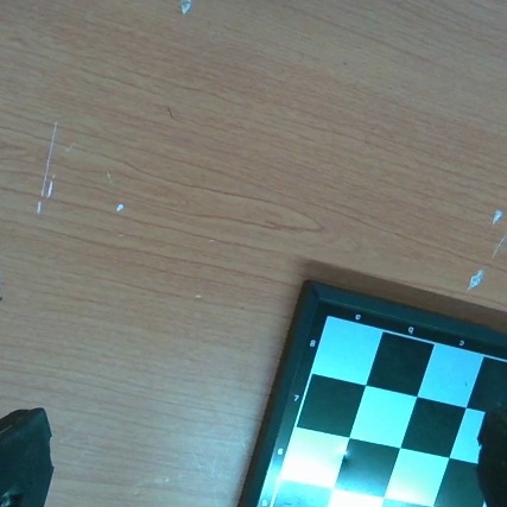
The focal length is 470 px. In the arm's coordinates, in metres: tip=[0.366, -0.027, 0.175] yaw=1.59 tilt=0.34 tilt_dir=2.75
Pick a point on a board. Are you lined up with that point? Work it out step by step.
Board: at (365, 464)
Going straight down, the gripper lands at: (222, 299)
Error right in the picture ≈ 0.078 m
Error up in the picture ≈ -0.094 m
Picture right, in the arm's axes = (cos(yaw), sin(yaw)) = (cos(1.59), sin(1.59)) = (-0.019, 1.000)
Picture up, in the arm's axes = (-sin(yaw), cos(yaw)) = (-1.000, -0.019)
Move = error right × picture right + error up × picture up = 0.078 × (-0.019, 1.000) + (-0.094) × (-1.000, -0.019) = (0.093, 0.080) m
Target = tip + move = (0.366, -0.027) + (0.093, 0.080) = (0.459, 0.053) m
Distance to move = √(0.093² + 0.080²) = 0.123 m
Lined up (within 0.02 m)? 0.123 ≥ 0.02, so no
